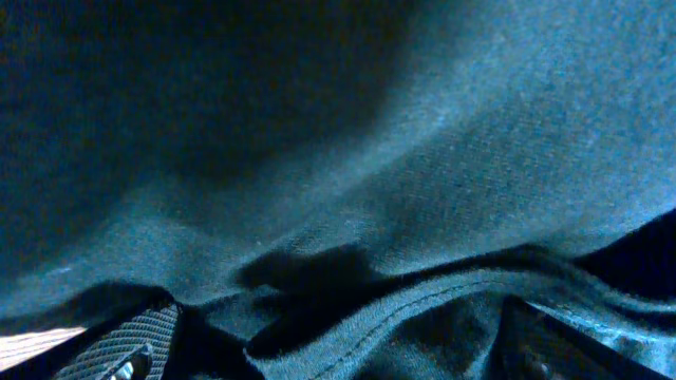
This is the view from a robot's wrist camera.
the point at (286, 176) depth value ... 70 mm
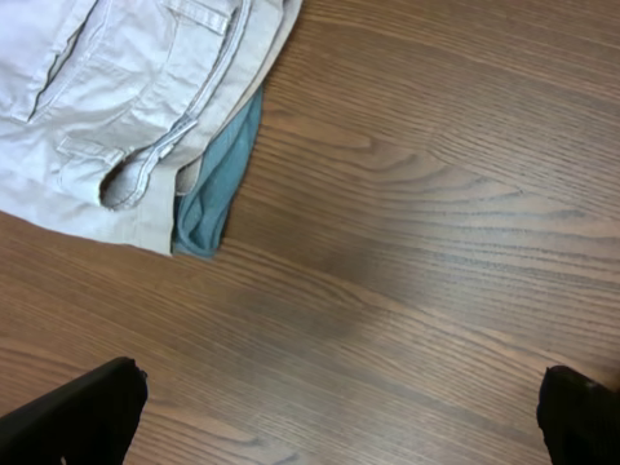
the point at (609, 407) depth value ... 69 mm
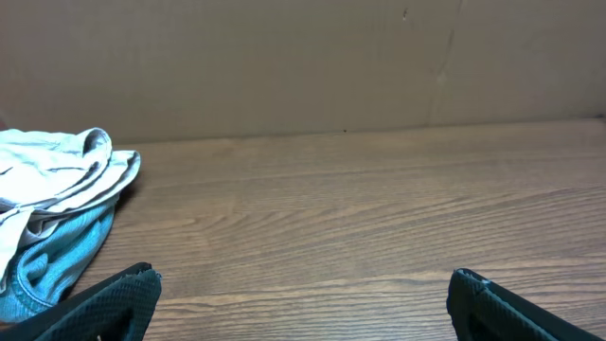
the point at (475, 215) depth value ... 396 mm
